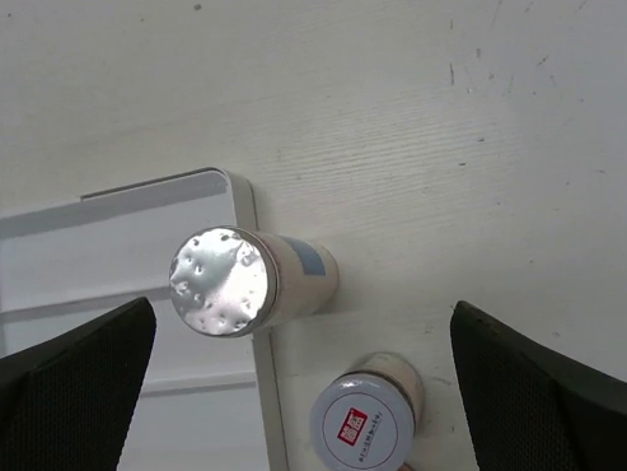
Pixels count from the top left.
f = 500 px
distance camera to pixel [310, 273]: 0.312 meters
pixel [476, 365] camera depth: 0.121 meters
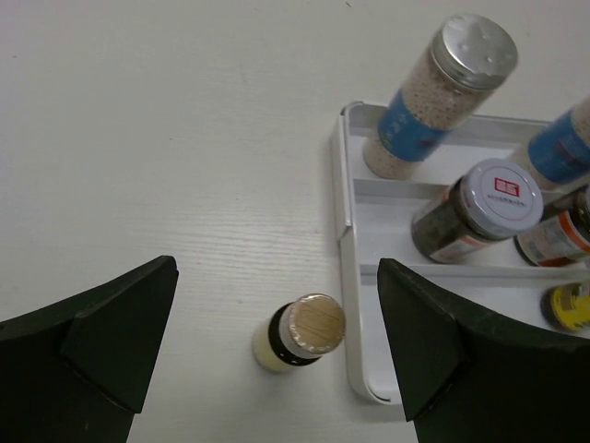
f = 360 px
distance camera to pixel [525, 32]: 0.508 meters
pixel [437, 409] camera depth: 0.089 meters
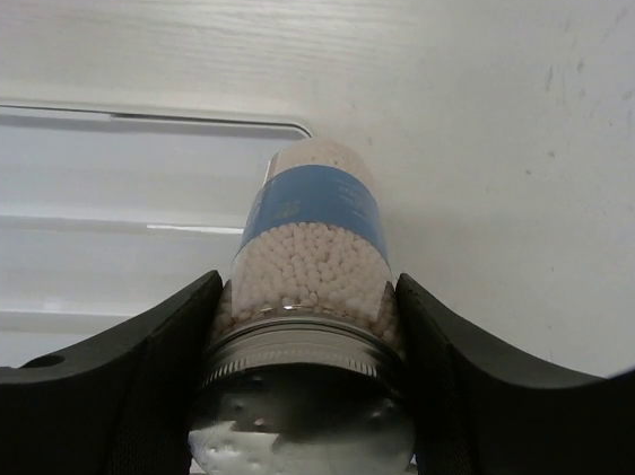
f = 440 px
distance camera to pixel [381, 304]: 0.117 meters
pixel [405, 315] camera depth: 0.119 meters
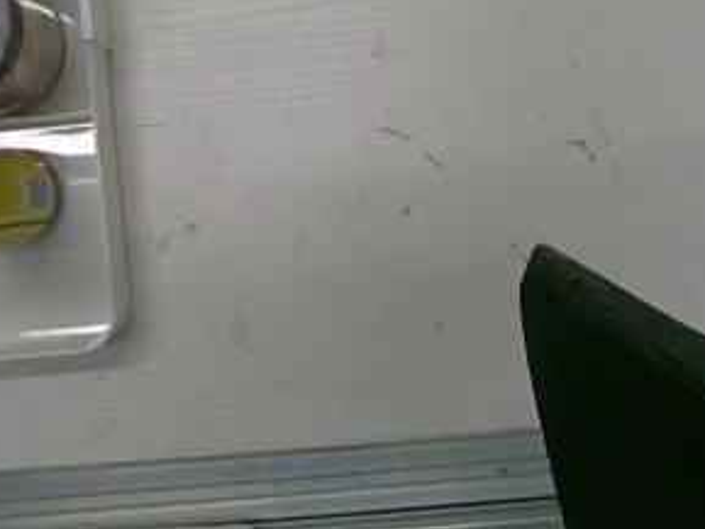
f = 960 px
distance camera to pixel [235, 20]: 0.433 meters
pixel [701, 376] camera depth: 0.097 meters
